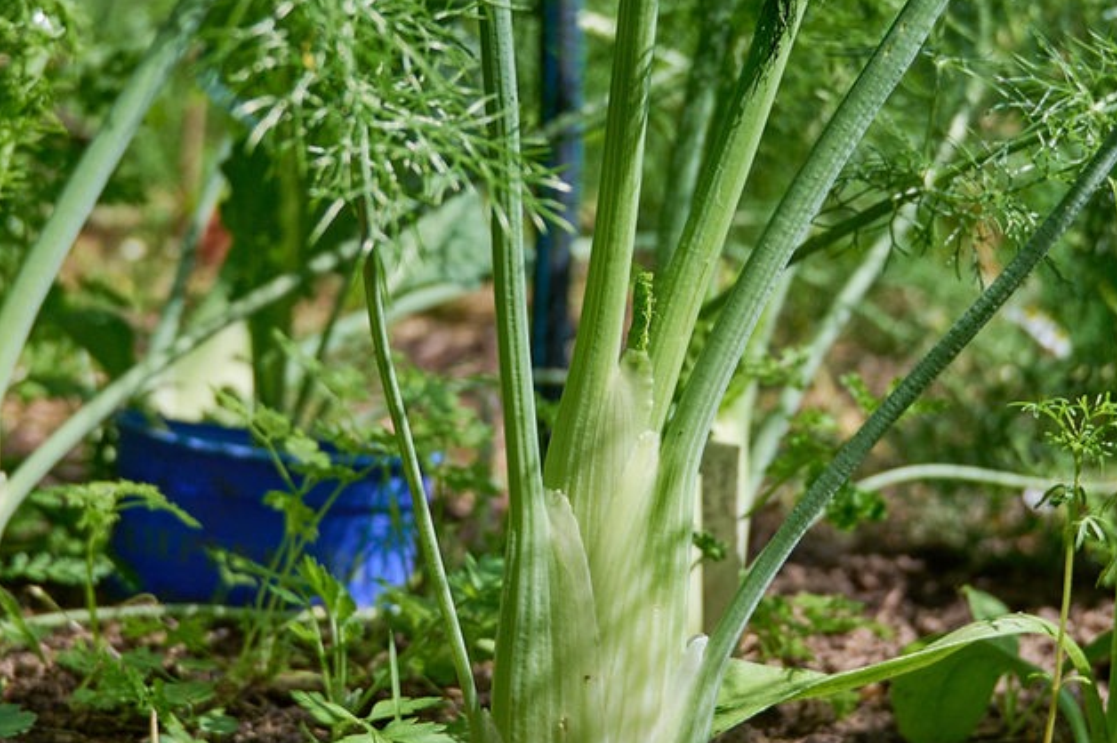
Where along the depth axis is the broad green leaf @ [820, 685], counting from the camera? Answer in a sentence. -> From the viewpoint of this photo, the broad green leaf @ [820, 685] is 65.4 cm away.
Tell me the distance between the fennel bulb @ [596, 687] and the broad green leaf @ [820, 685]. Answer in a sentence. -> Taking depth into account, the fennel bulb @ [596, 687] and the broad green leaf @ [820, 685] are 6.2 cm apart.
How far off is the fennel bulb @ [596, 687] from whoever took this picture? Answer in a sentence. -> The z-distance from the camera to the fennel bulb @ [596, 687] is 62.2 cm.
